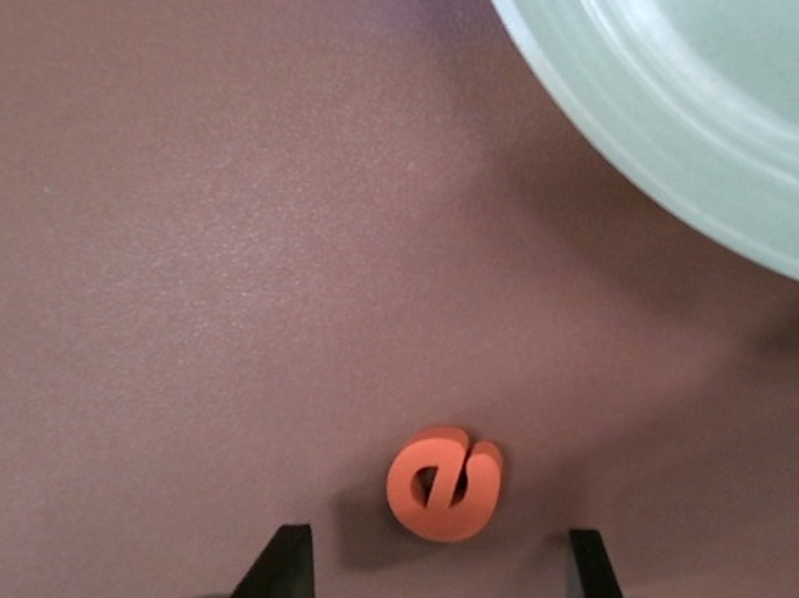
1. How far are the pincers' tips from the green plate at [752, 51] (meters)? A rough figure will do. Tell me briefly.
From the fingertips, the distance to the green plate at [752, 51] comes to 0.13 m.
